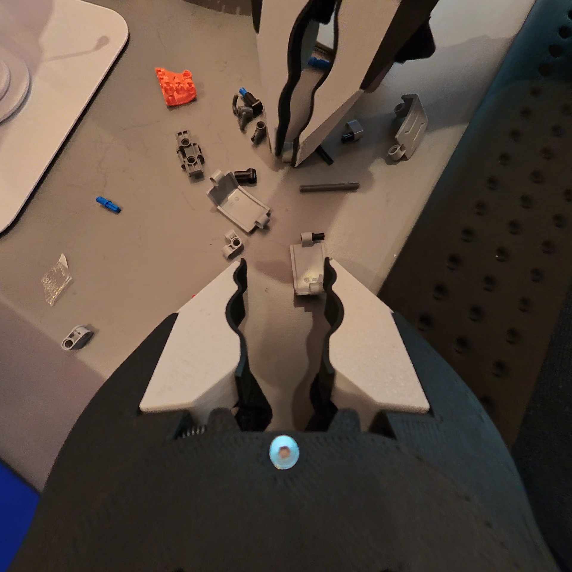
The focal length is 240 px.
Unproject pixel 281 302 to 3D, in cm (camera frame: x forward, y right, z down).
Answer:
(16.3, -0.3, 1.1)

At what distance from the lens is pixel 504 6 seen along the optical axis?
22.0 centimetres

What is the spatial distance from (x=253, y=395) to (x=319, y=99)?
18.1cm

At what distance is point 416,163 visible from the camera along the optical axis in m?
0.186

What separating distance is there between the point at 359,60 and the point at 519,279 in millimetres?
155

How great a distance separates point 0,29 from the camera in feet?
0.659

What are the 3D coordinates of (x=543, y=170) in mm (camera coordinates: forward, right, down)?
(162, 174, -78)

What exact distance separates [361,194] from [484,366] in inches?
5.30

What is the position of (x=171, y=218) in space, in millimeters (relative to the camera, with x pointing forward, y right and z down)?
(174, -83, -49)

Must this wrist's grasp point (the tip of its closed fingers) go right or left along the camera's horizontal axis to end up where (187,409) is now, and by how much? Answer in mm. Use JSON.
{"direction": "left", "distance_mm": 25}

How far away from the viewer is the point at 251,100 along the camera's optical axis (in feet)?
0.614

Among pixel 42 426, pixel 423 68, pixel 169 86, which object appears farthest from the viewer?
pixel 423 68

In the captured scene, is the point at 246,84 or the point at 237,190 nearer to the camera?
the point at 237,190

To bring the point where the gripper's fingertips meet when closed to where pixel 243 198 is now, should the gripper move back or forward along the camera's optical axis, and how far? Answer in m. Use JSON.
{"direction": "forward", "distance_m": 0.024}

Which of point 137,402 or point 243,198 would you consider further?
point 243,198

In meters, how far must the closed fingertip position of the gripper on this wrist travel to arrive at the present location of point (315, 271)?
0.025

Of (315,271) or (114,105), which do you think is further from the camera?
(114,105)

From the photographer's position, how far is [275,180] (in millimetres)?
182

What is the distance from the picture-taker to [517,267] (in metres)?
0.148

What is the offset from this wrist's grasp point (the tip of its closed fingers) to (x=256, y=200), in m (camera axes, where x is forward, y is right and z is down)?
(0.022, -0.021, -0.046)

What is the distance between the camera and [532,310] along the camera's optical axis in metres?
0.143

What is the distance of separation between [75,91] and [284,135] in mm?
175

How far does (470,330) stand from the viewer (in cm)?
14.0

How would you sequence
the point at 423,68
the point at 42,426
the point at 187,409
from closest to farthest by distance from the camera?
the point at 187,409
the point at 42,426
the point at 423,68

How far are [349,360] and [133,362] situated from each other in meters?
0.065

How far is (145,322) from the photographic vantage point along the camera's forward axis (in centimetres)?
15.9

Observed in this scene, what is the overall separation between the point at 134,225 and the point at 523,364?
262mm
